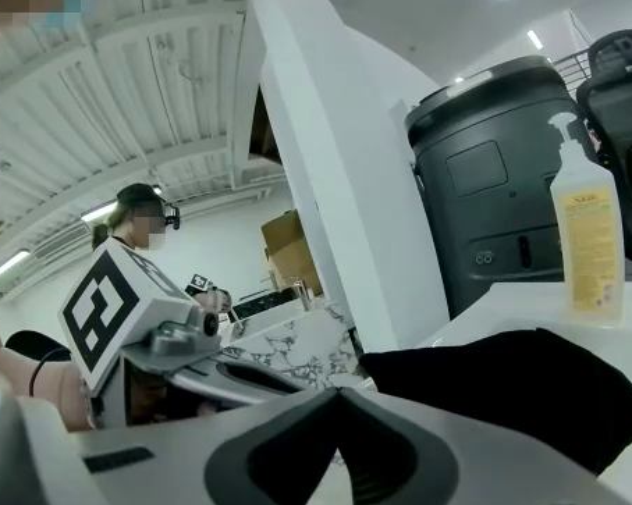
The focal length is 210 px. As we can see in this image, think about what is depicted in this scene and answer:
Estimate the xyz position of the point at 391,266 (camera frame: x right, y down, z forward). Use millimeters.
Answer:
(195, 33, 521)

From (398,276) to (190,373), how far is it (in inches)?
20.38

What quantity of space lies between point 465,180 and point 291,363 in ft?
2.716

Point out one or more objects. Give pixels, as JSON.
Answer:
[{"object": "bag", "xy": [518, 377]}]

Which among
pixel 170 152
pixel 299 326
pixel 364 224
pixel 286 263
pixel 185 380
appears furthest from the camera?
pixel 170 152

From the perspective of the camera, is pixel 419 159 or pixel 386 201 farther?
pixel 419 159

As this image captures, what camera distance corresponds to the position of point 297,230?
65.78 inches

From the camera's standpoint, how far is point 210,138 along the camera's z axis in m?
2.535

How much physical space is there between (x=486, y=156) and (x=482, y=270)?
32.4 cm

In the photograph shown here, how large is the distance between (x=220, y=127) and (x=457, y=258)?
9.646ft

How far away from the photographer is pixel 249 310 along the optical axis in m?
1.396

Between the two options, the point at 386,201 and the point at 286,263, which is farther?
the point at 286,263

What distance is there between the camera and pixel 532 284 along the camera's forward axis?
1.025ft

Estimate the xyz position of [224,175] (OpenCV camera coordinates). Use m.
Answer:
(-1.497, -1.277, 3.361)

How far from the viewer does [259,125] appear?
2430 mm

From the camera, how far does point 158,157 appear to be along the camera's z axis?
90.55 inches

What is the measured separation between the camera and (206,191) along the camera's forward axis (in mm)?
3581

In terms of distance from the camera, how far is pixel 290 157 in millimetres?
1549
